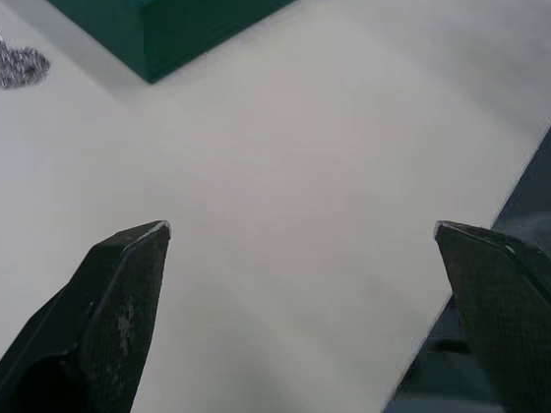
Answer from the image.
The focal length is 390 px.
[request] How far apart, point to point, are pixel <100, 95> and pixel <170, 28>? [cm]
[reply] 6.1 cm
[request] Pick the farther one: pixel <508, 171> or pixel <488, 306>.
[reply] pixel <508, 171>
[request] I want to know how far pixel <100, 95> is from the camera. [cm]
[reply] 23.5 cm
[request] Depth reading at pixel <545, 384>? [cm]
[reply] 6.4 cm
[request] Which is nearer to us in this shot, pixel <473, 294> or pixel <170, 28>?
[reply] pixel <473, 294>
